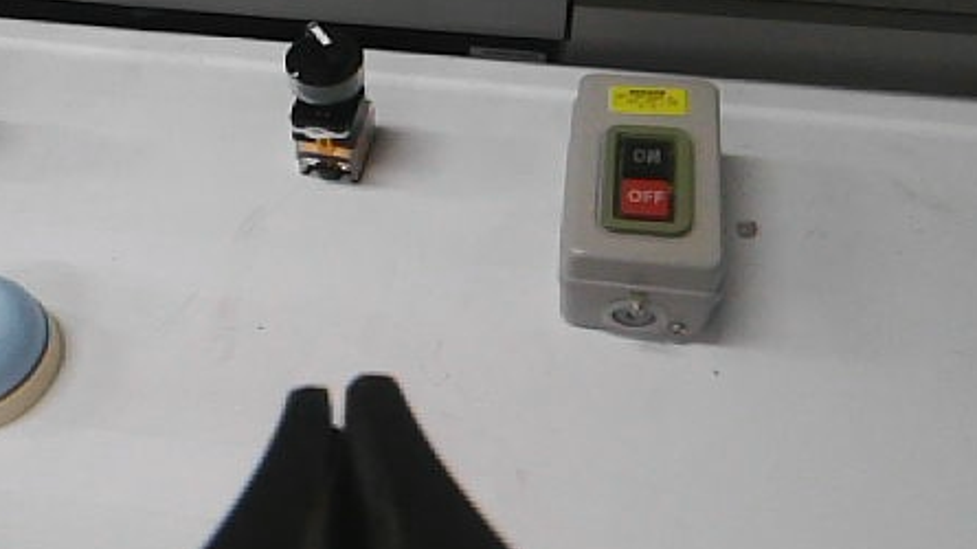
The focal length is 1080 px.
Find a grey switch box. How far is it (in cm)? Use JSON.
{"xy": [639, 229], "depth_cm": 40.4}
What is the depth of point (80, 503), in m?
0.41
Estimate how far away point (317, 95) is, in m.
0.46
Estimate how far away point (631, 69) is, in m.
0.54
